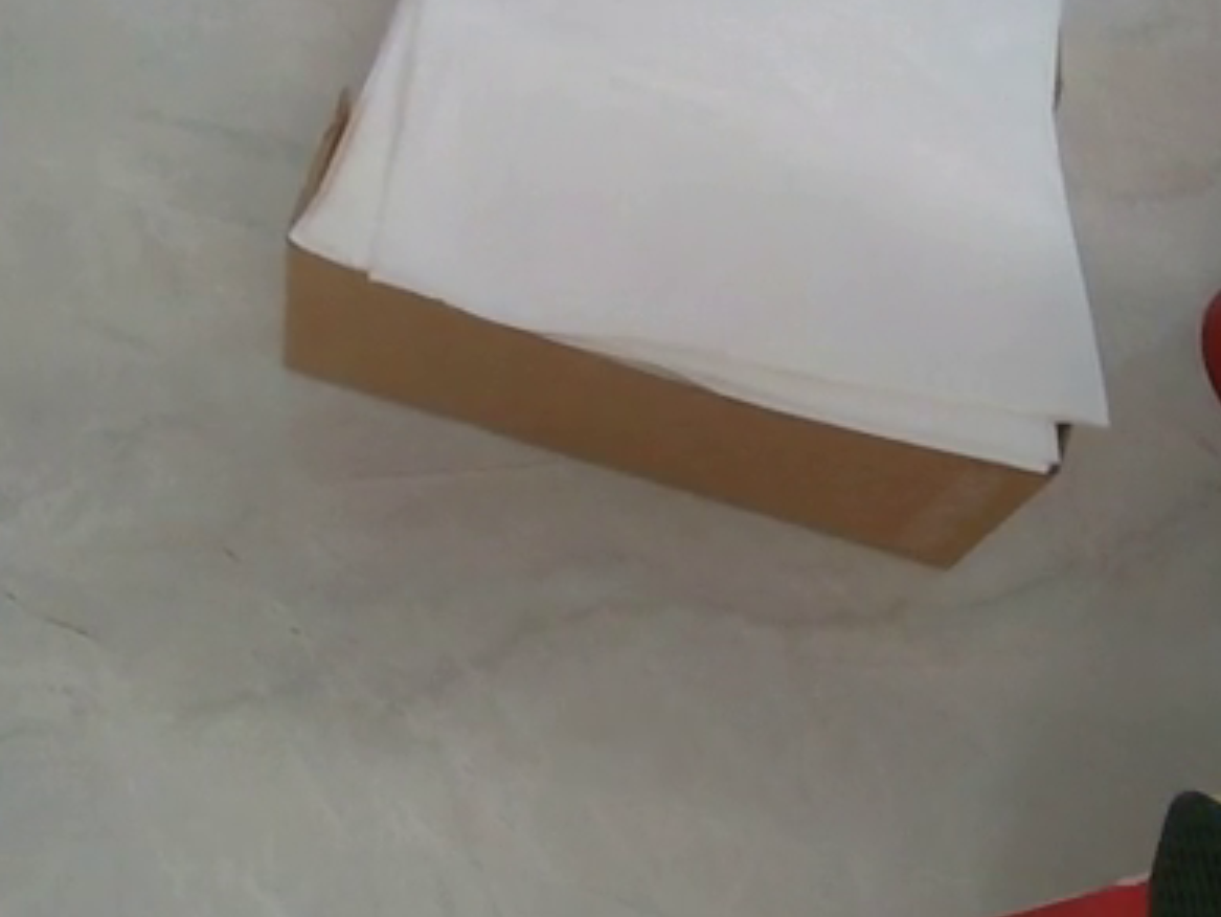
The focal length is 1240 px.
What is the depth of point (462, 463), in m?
0.35
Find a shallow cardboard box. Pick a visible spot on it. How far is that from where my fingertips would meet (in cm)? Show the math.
Where the fingertips would meet: at (548, 866), depth ≈ 9.3 cm
Shallow cardboard box: at (619, 387), depth ≈ 32.1 cm
Forward = object depth - fingertip depth = 32.1 - 9.3 = 22.8 cm
Right of the fingertips ≈ 2.1 cm
Down from the fingertips ≈ -3.8 cm
Distance = √(forward² + right² + down²) = √(22.8² + 2.1² + (-3.8)²) = 23.2 cm
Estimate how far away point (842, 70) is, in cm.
37.1
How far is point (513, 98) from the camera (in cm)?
34.1
